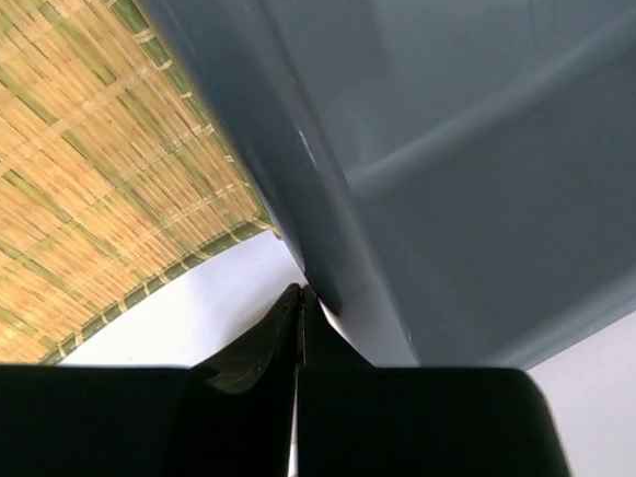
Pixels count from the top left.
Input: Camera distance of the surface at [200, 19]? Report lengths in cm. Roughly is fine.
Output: 10 cm
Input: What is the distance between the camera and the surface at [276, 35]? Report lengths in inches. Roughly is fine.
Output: 8 in
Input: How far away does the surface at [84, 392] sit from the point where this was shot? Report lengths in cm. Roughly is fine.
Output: 3 cm
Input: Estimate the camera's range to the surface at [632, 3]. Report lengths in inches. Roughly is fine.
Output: 10 in
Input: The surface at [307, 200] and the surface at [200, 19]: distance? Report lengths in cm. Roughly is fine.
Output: 5 cm
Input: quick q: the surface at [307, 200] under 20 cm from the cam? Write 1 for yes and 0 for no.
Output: 1
